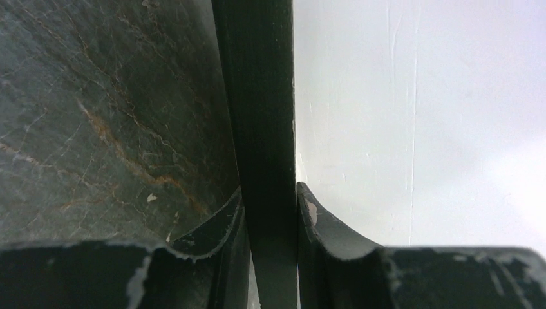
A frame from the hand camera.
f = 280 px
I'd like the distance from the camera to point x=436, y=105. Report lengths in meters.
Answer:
~0.466 meters
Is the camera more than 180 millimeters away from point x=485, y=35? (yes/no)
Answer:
Yes
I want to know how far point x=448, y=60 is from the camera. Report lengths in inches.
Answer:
~16.7 inches
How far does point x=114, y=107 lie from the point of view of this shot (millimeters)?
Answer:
~223 millimeters
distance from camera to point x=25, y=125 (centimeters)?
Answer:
~16.9 centimeters
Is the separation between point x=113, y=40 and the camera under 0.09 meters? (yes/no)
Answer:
No
